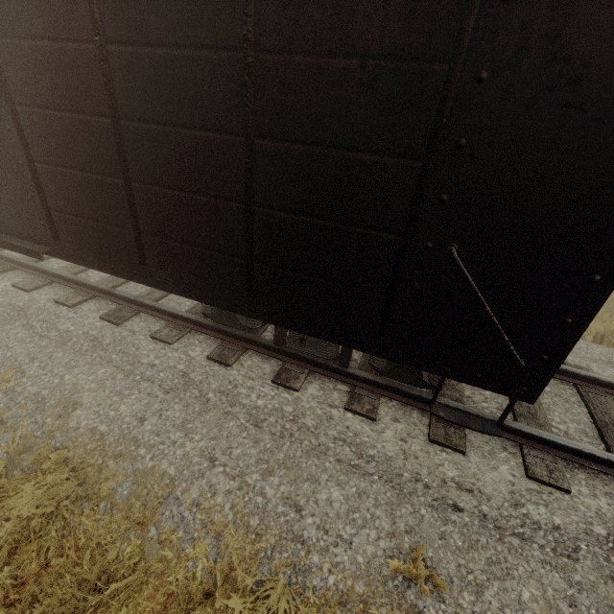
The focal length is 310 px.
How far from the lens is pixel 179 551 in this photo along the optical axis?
272cm

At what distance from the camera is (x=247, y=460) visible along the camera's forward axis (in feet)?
10.6

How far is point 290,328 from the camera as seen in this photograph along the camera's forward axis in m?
3.10

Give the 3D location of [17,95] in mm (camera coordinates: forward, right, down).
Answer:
(2963, -2792, -2042)

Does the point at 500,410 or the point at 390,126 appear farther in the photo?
the point at 500,410

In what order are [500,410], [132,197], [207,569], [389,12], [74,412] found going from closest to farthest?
[389,12], [207,569], [132,197], [74,412], [500,410]

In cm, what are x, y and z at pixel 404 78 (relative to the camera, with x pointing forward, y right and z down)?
(186, 59, -139)

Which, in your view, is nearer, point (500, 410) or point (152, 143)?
point (152, 143)

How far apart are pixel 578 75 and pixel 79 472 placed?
4.96 meters

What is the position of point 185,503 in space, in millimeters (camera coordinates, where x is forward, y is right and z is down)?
(2908, -1150, 1859)

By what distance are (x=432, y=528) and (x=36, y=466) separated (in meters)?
4.01

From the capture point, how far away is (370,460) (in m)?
3.30

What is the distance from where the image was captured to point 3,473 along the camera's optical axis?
3.19 metres

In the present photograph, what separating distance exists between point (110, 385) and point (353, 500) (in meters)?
3.20

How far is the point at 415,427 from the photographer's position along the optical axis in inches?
142

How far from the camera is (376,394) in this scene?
3.90 meters

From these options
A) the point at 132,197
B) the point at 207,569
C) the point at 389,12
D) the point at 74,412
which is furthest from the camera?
the point at 74,412

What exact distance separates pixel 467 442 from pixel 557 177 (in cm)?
288

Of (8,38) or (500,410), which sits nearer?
(8,38)

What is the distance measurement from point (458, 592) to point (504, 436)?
1.71m

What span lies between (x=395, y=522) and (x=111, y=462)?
9.43 ft

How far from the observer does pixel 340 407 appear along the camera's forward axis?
375cm

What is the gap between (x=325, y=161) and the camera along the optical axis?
2.24 m
